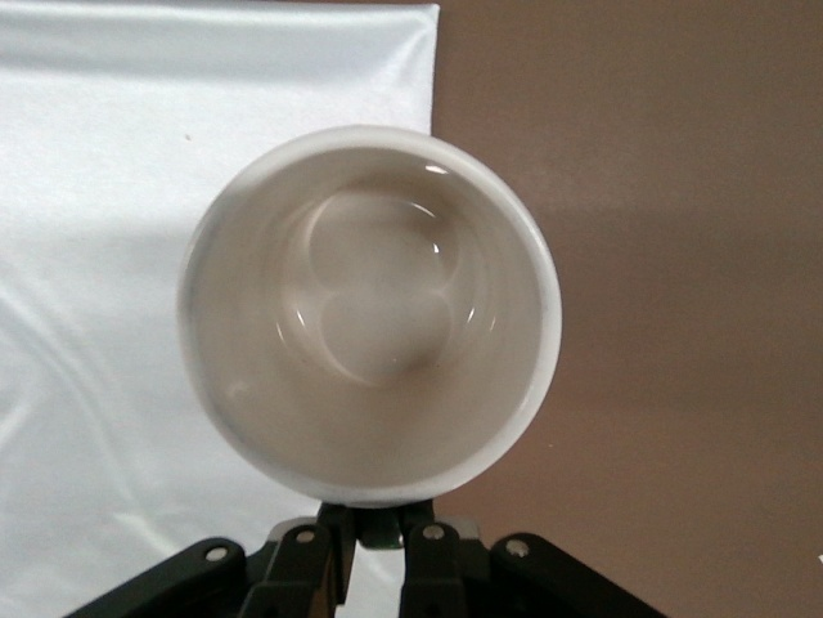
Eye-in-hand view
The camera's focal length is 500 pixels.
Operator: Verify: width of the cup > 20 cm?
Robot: no
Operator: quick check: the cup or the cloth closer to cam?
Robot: For the cup versus the cloth, closer to the camera is the cup.
